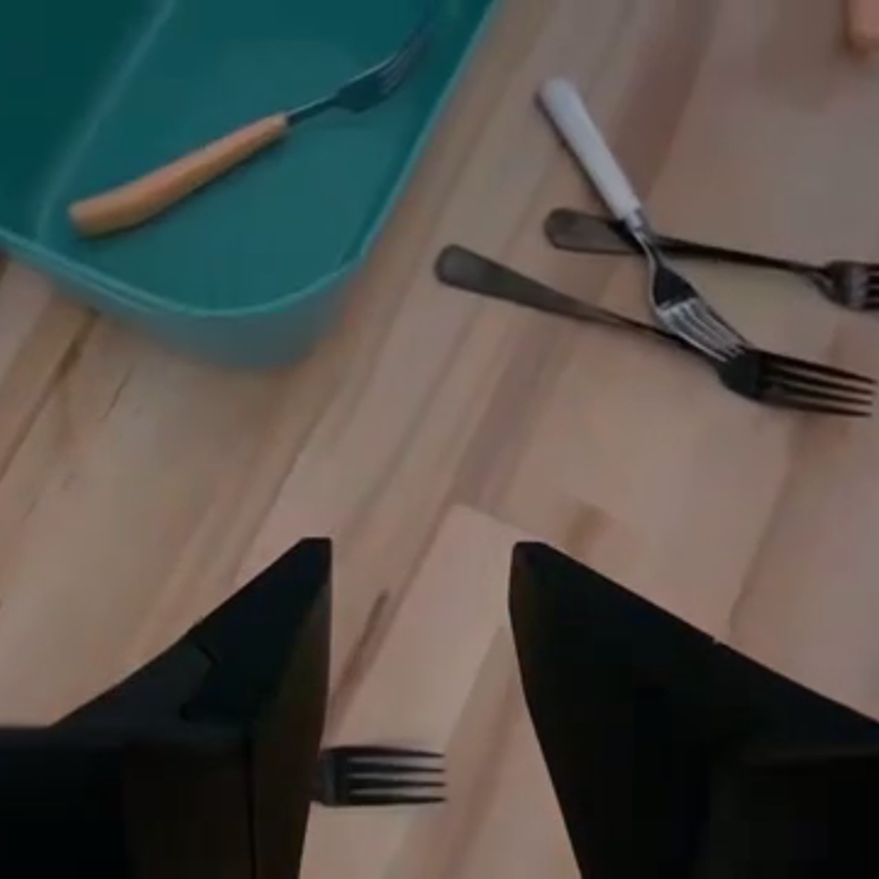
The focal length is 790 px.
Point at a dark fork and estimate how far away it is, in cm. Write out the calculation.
Location: (789, 382)
Edges: (434, 268), (867, 407)
Apparent span = √((867 - 434)² + (407 - 268)²) = 455 px
Real span ≈ 21.8 cm
Depth = focal length · real span / apparent span = 790 · 21.8 / 455 = 37.9 cm
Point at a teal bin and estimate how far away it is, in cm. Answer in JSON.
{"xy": [20, 101], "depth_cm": 34.1}
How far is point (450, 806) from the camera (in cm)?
33.2
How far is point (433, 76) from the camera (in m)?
0.396
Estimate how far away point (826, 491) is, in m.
0.367
